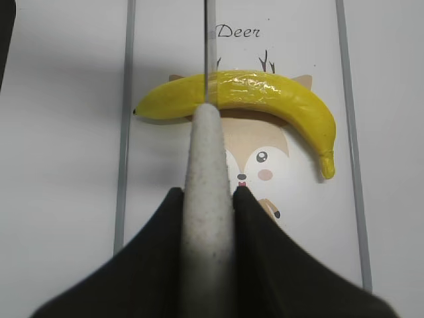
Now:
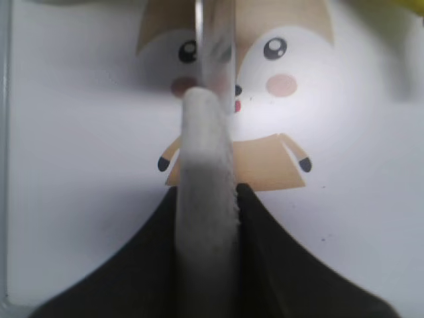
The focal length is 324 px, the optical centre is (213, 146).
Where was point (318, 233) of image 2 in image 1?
hidden
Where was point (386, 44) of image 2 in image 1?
[313, 157]
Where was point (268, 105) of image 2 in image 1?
[259, 184]
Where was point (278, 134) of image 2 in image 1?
[264, 199]
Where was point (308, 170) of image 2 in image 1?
[278, 217]
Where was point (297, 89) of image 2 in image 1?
[273, 177]
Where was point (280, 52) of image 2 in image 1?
[264, 158]
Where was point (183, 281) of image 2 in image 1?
on the gripper
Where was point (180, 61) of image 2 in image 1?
hidden
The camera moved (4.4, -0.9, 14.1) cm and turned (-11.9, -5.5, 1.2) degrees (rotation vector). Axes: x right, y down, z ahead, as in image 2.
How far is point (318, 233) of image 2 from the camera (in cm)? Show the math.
Same point in image 1: hidden, so can't triangulate
Depth ≈ 13.8 cm
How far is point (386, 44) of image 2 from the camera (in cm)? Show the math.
Same point in image 1: (313, 157)
Lens distortion: small
Without the rotation = (313, 157) rotated by (11.9, 5.5, -1.2) degrees = (350, 86)
Parallax in y = 86 − 44 = 42 px
Pixels from centre = 86 − 146 = -60 px
Depth = (focal length × move down − pixels from centre × move ahead) ÷ parallax = (324 × (-0.9) − (-60) × 14.1) ÷ 42 = (-291.6 − (-846)) ÷ 42 = 554.4 ÷ 42 = 13.2 cm
